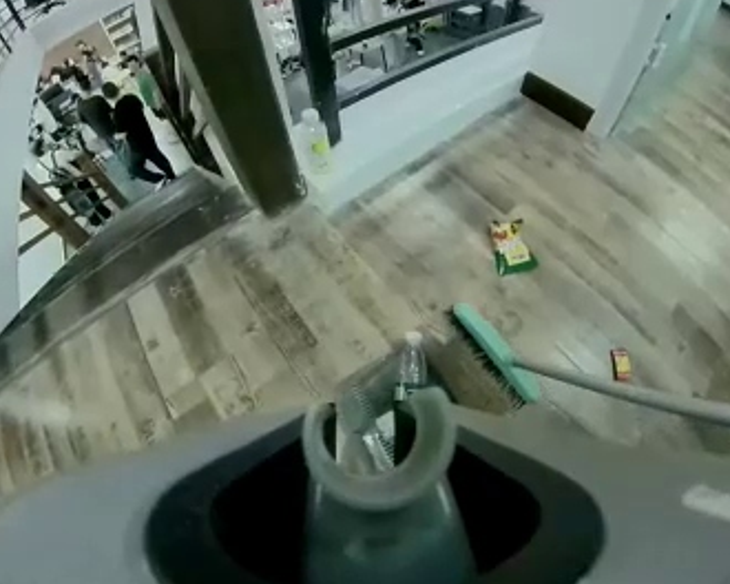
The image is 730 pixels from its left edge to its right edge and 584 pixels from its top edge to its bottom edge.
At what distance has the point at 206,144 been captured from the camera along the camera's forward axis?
270.3cm

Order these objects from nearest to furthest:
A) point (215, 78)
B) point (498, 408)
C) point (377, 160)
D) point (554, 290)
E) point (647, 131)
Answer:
point (215, 78) → point (498, 408) → point (554, 290) → point (377, 160) → point (647, 131)

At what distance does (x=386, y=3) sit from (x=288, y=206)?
286.57 inches

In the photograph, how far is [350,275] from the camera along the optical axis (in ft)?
2.817

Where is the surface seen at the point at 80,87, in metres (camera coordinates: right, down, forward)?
(-5.056, -3.459, 4.085)

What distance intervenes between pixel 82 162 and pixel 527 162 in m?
5.198

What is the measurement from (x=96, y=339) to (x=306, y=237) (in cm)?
68.0

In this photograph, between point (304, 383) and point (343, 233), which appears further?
point (343, 233)

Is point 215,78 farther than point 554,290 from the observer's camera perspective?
No

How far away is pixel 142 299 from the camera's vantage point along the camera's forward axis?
850 mm

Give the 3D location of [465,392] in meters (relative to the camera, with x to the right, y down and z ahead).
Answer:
(0.220, 0.224, 0.720)

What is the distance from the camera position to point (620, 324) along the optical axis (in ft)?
2.498

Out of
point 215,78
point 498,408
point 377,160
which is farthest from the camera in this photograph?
point 377,160

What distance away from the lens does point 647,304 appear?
2.546 ft

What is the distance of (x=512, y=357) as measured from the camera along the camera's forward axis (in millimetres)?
588

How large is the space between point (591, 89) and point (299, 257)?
46.52 inches

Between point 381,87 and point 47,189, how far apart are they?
346.9 cm

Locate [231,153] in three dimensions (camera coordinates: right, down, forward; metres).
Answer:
(-0.314, -0.319, 0.702)

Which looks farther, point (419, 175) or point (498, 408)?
point (419, 175)

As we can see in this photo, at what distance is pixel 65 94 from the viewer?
155.64 inches

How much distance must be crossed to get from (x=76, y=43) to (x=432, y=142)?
22.361 ft

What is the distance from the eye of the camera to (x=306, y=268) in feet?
2.864

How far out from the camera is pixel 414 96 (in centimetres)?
100.4
